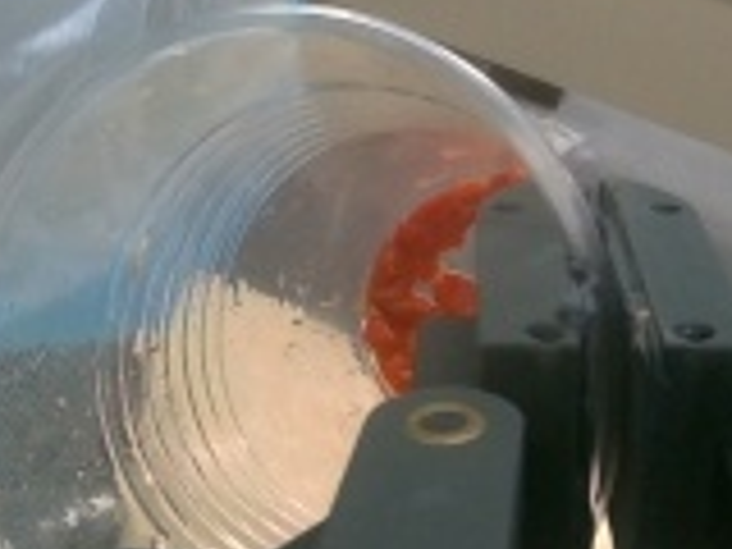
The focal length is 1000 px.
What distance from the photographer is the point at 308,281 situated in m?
0.18

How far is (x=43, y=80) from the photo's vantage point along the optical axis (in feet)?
0.60

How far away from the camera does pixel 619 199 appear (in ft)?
0.33

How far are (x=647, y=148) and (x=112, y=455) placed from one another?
2199mm

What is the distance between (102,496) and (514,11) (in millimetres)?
1512

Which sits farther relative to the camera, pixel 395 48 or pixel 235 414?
pixel 235 414

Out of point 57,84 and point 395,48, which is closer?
point 395,48

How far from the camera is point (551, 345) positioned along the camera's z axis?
0.08m

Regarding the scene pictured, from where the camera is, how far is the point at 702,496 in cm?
7.6

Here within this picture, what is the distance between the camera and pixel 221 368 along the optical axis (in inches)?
7.01

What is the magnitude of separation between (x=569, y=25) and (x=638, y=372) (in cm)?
155.9

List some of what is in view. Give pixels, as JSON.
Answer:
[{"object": "clear plastic cup", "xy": [249, 299]}]

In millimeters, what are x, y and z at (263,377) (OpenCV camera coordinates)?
(-17, 18, 179)

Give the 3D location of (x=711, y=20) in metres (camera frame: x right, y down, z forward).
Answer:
(0.524, -0.384, 1.436)

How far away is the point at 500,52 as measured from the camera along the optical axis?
5.360ft

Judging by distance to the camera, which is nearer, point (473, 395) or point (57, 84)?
point (473, 395)

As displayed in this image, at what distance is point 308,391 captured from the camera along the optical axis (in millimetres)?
179
